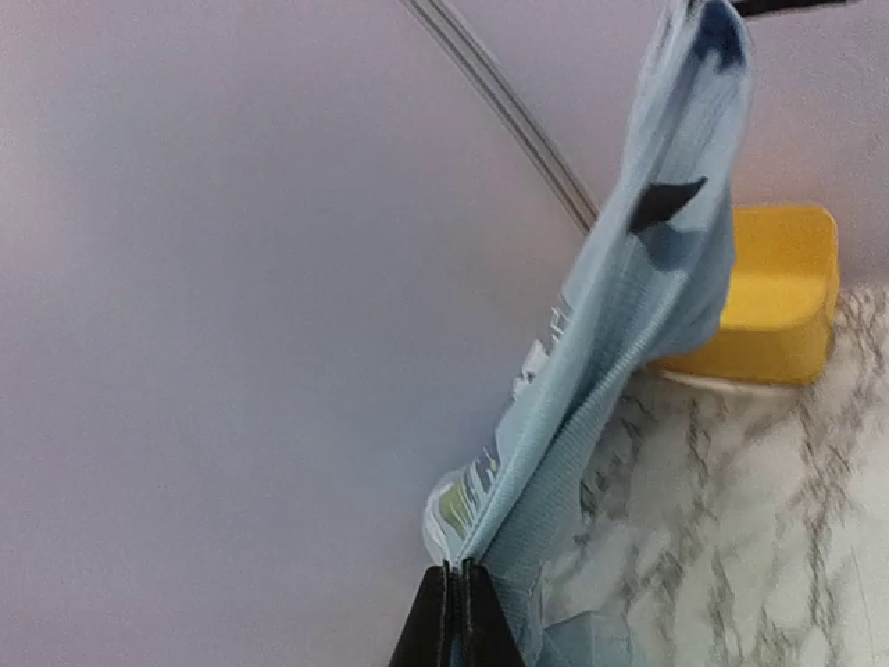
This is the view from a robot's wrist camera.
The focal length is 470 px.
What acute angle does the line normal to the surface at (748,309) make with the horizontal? 89 degrees
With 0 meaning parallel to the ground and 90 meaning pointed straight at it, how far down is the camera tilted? 24 degrees
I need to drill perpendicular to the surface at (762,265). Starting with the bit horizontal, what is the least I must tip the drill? 6 degrees
